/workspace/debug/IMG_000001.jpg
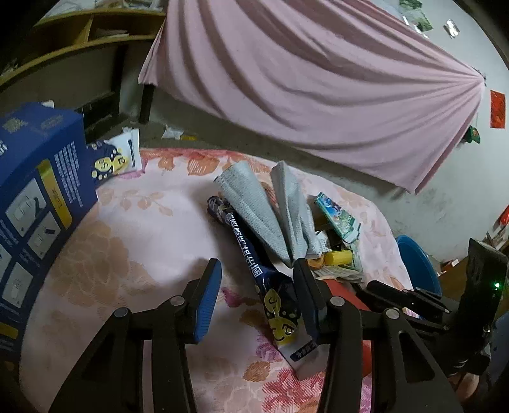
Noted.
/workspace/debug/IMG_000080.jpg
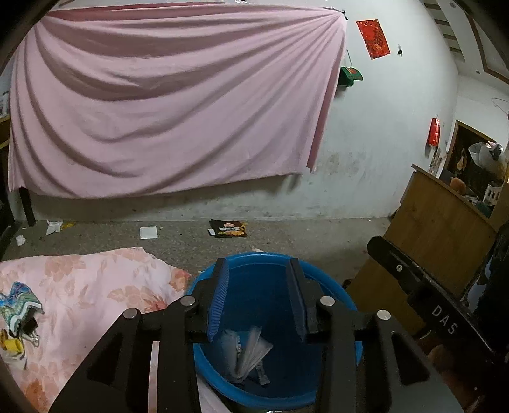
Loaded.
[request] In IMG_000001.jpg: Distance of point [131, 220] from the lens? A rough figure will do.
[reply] 122 mm
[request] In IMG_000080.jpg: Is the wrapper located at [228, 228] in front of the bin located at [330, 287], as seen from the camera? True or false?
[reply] False
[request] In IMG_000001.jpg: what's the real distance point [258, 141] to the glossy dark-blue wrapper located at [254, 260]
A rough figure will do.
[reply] 1050 mm
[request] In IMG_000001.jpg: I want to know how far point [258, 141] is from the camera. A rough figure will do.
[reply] 1067 mm
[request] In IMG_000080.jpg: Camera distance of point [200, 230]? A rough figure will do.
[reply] 1073 mm
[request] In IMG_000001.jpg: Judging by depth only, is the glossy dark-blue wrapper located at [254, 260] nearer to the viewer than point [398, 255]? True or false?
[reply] True
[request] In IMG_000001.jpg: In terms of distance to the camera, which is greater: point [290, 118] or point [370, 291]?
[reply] Point [290, 118]
